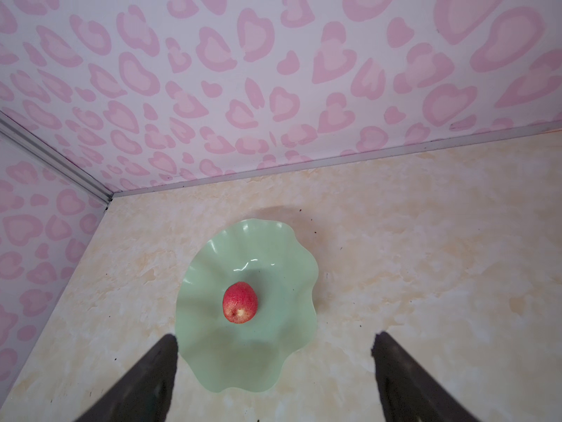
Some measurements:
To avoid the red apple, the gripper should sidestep right.
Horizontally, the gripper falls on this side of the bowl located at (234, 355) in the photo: right
